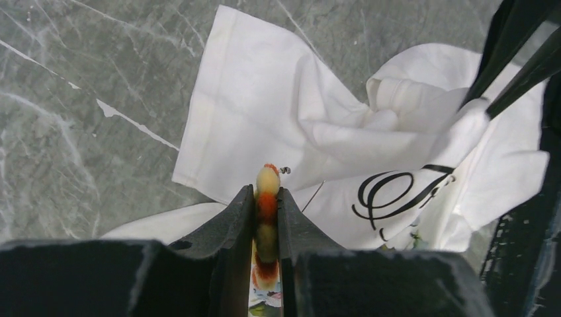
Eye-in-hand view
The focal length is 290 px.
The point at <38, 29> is 0.0 inches above the table.
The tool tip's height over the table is 5.1 inches.
